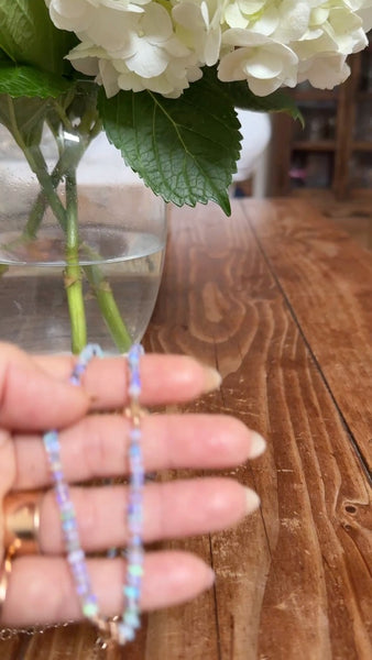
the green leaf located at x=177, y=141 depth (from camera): 56.3 centimetres
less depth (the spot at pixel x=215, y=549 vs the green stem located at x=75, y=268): the spot at pixel x=215, y=549
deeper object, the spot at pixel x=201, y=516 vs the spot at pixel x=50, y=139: the spot at pixel x=50, y=139
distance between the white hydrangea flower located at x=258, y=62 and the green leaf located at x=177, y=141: 6.2 centimetres
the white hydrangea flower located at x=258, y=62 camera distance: 52.5 centimetres
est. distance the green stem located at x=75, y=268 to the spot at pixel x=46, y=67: 11.5 centimetres
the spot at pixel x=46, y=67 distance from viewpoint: 55.7 centimetres
